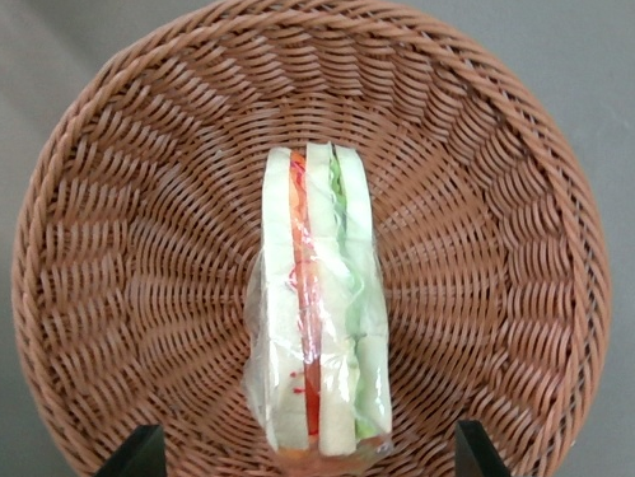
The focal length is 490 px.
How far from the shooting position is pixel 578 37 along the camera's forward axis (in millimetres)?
264

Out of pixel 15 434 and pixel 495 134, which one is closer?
pixel 495 134

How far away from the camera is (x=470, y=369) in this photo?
26.4 centimetres

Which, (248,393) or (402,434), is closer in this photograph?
(248,393)

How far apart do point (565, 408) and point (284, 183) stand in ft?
0.54

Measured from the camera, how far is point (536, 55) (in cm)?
26.8

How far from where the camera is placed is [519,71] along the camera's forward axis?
0.884 feet

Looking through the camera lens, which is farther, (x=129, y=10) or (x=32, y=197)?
(x=129, y=10)

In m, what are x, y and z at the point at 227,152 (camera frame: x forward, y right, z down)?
(0.278, -0.050, -0.048)

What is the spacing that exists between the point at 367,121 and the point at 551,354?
150mm

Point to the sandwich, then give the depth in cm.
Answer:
[317,305], 18.5 cm

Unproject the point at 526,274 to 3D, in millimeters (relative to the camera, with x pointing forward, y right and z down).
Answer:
(245, 106, 18)

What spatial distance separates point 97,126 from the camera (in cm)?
24.8

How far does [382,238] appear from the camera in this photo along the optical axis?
0.27 m

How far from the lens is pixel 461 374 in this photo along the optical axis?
264mm

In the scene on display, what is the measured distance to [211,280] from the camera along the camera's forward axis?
0.28 metres

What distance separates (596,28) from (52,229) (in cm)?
30.7

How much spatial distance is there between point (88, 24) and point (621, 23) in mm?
303
